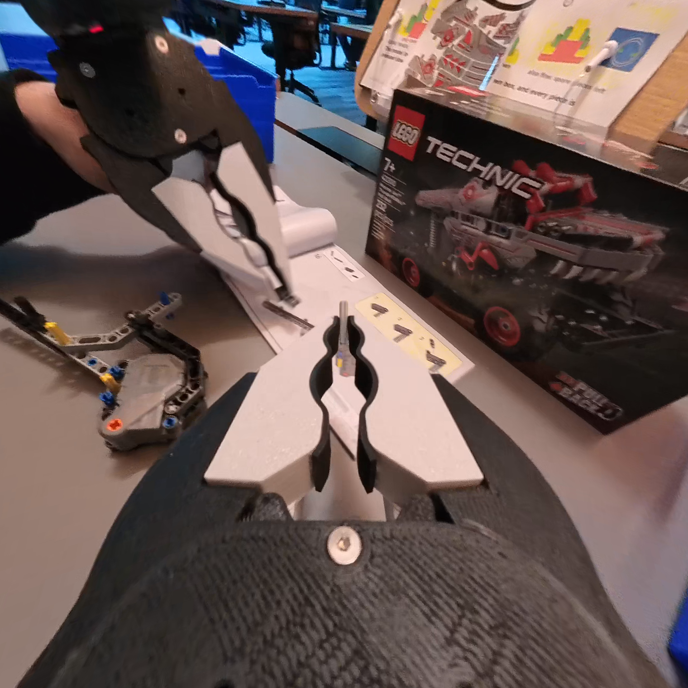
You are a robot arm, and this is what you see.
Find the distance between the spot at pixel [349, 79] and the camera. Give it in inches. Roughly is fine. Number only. 172
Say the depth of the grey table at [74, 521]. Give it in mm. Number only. 144
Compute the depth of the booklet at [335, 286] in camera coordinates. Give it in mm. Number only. 277
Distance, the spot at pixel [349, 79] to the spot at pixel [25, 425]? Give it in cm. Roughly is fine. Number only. 584
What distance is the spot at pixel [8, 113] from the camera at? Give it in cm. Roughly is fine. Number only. 17
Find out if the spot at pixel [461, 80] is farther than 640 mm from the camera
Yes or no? no
